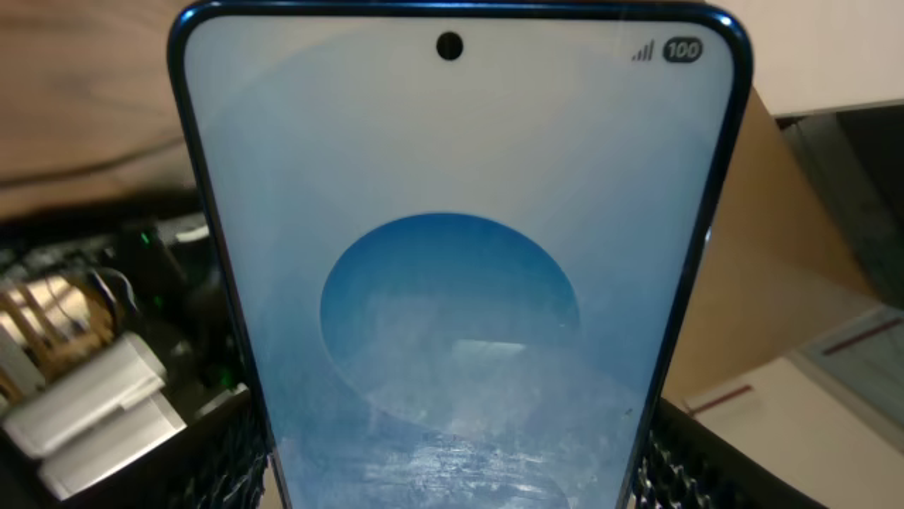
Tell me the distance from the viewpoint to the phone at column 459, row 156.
It's 6.8 centimetres away.
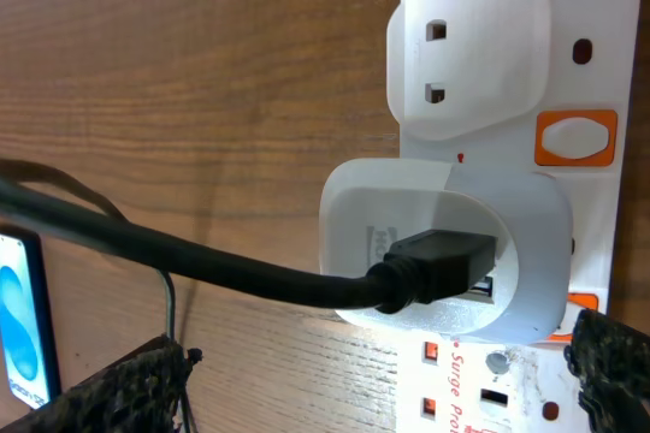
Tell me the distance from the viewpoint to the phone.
It's 30.6 centimetres away.
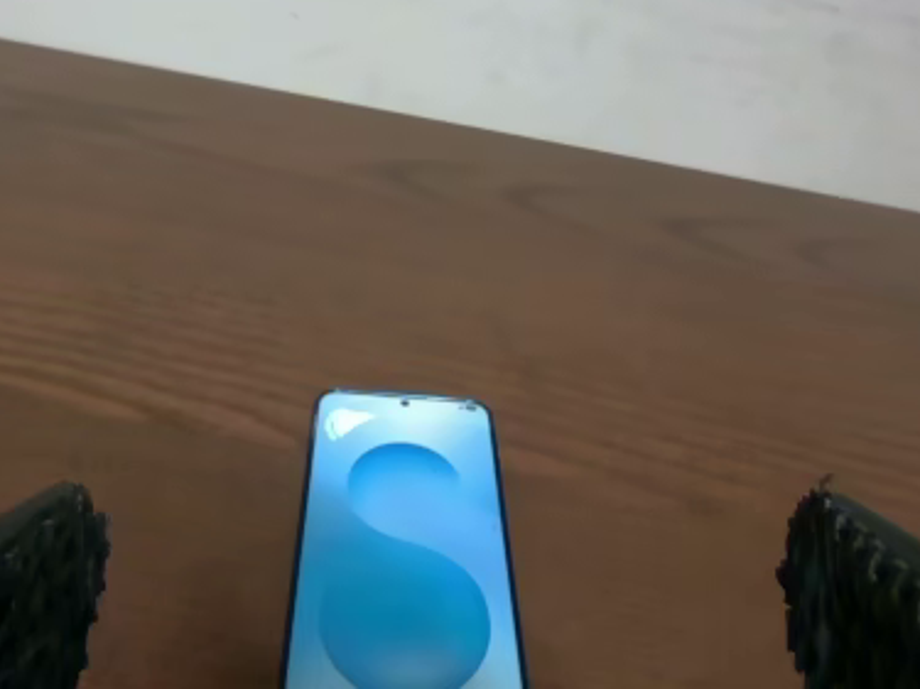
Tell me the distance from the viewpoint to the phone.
It's 26.7 centimetres away.
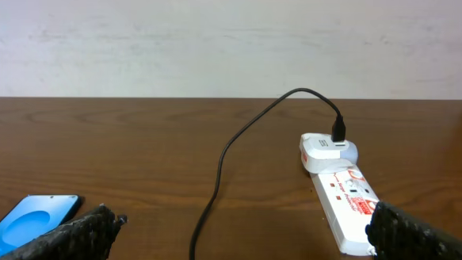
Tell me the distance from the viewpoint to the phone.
It's 31.1 centimetres away.
